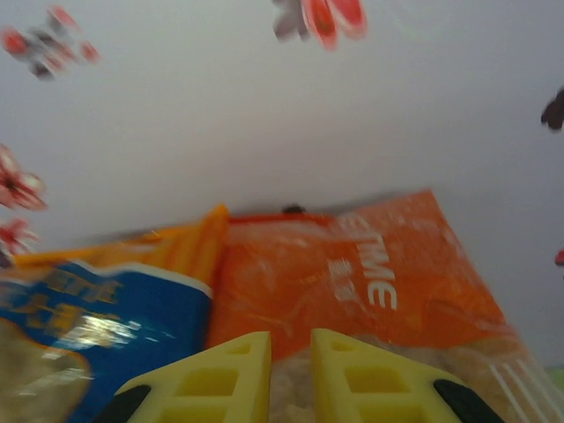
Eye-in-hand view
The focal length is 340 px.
1. how far away is the orange bag at (369, 272) from the camera in this shot
A rough figure will do.
approximately 18 centimetres
2. Estimate how far from the lens pixel (488, 33) is. A rough figure will do.
approximately 27 centimetres
3. How far from the camera would you say pixel (366, 285) is? A rough figure will do.
approximately 17 centimetres
4. For this image, determine the depth of pixel (493, 306). A rough figure will do.
approximately 18 centimetres
